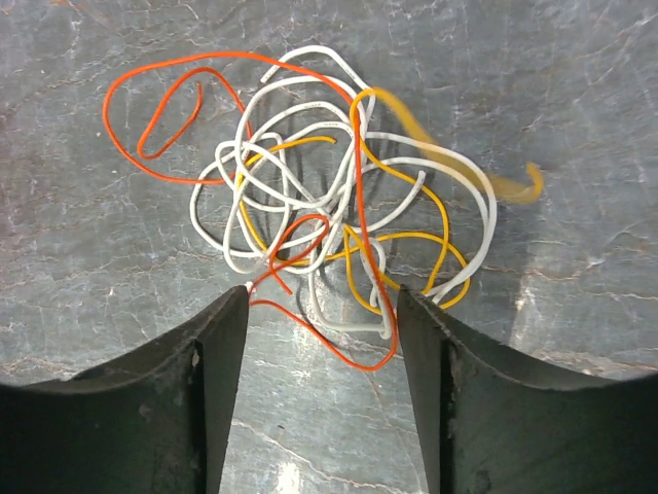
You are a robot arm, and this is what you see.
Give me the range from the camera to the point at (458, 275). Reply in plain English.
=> Looking through the camera, the point at (458, 275) is about 17.4 cm away.
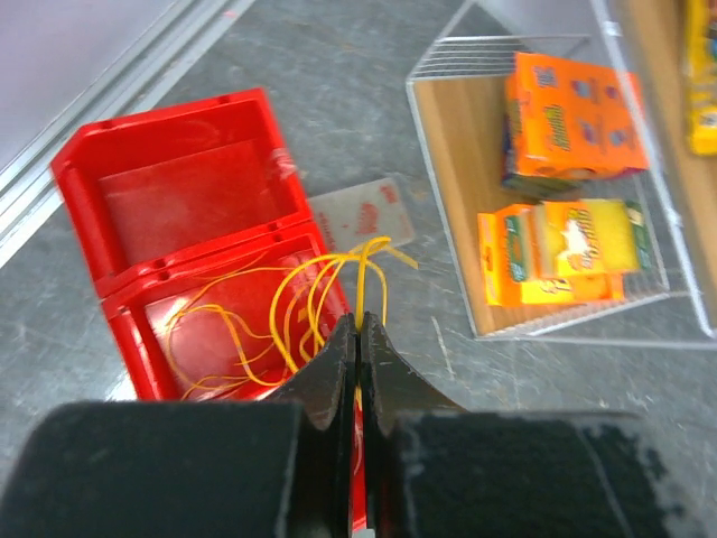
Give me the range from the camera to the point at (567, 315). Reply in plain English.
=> Looking through the camera, the point at (567, 315) is about 45.5 cm away.
